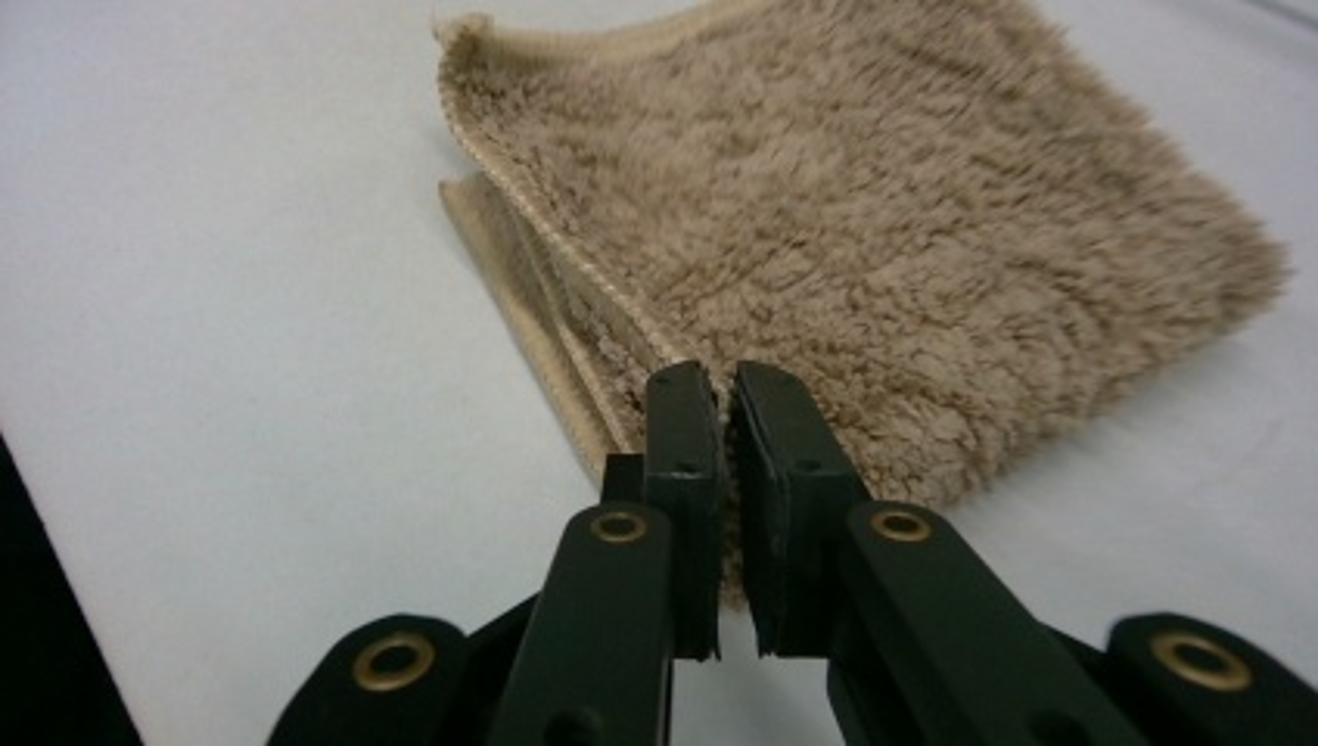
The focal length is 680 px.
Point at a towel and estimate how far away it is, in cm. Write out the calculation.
Position in the image: (843, 191)
Opposite edges: (474, 253), (1282, 253)
Apparent span = 1282 - 474 = 808 px
Actual span ≈ 14.6 cm
Depth = focal length · actual span / apparent span = 680 · 14.6 / 808 = 12.3 cm
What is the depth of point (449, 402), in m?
0.137
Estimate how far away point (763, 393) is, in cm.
9.0
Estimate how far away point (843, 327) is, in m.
0.111
